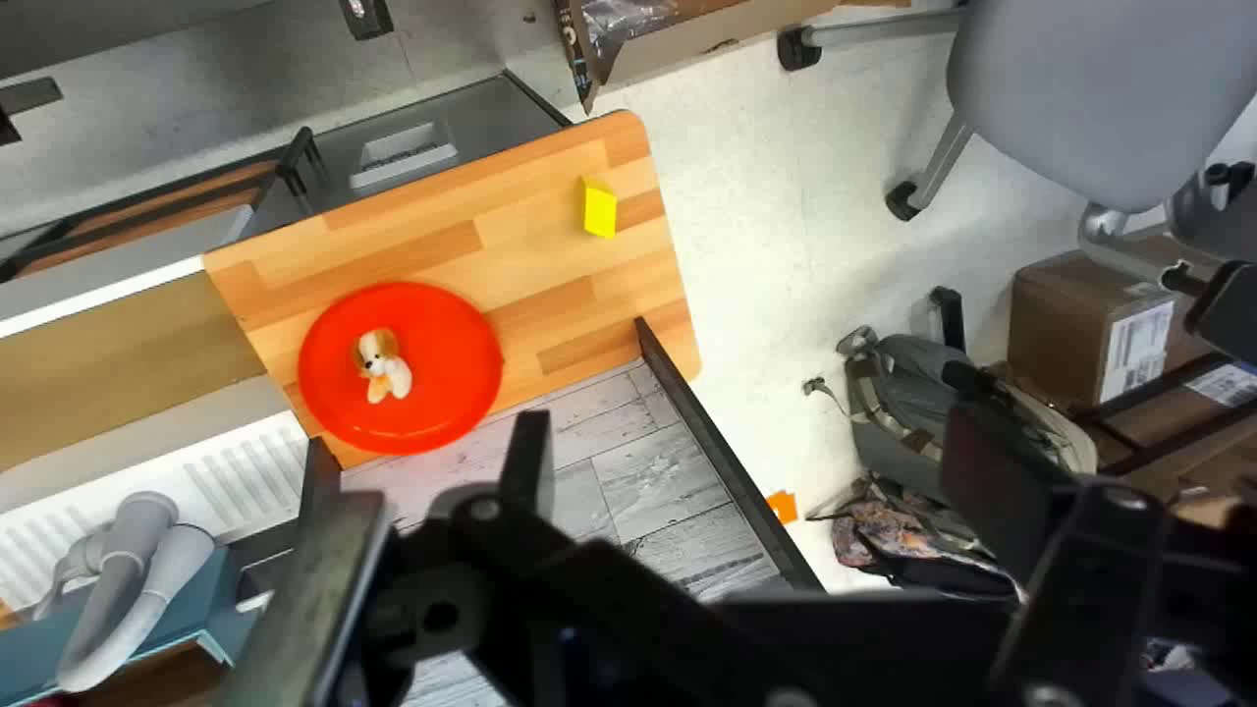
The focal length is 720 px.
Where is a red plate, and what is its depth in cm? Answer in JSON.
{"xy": [447, 342], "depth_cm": 66.9}
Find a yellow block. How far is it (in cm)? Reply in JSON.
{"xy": [600, 199], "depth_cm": 60.9}
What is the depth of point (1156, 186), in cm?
81.6
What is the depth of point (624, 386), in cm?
69.9
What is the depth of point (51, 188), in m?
1.005
